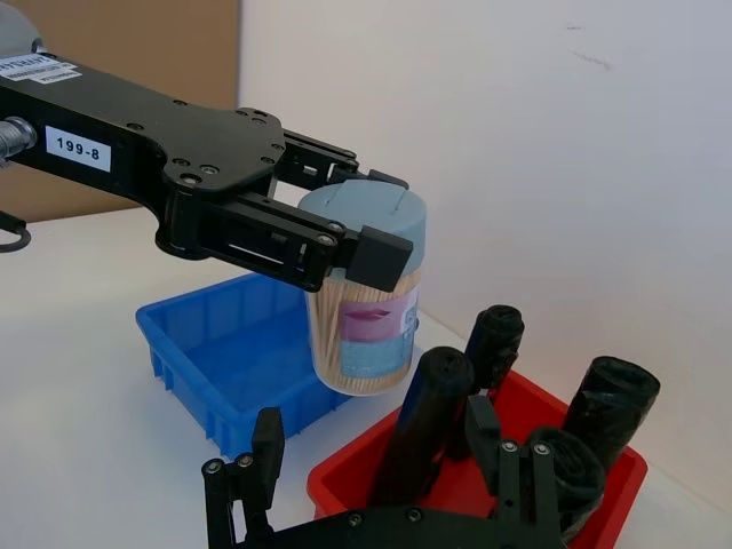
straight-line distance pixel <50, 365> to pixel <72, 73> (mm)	393
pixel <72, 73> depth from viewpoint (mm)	157
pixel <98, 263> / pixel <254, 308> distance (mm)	237
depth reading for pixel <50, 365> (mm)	446
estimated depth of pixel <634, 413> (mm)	305
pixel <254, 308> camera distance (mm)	531
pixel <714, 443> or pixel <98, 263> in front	pixel <714, 443>
